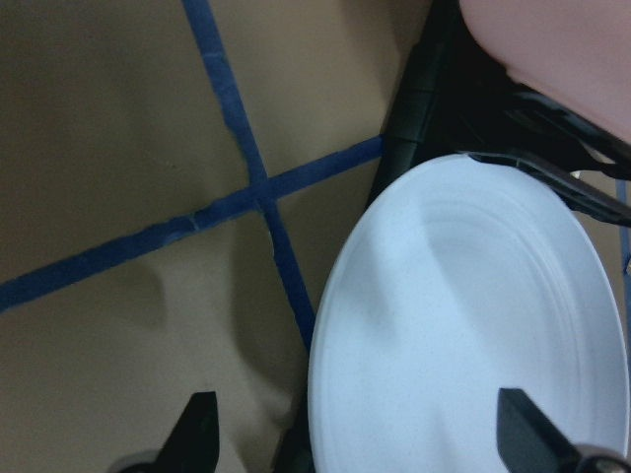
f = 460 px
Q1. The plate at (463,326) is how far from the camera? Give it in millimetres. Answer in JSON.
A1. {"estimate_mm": 234}

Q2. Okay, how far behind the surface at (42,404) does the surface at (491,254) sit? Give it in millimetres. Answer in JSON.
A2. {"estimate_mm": 64}

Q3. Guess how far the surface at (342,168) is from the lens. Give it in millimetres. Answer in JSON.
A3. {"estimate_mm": 211}

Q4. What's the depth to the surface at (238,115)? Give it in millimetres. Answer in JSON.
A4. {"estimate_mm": 186}

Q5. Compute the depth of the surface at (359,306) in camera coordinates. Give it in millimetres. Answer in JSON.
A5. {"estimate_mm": 196}

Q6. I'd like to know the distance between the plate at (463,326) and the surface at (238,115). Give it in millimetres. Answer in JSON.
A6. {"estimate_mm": 151}

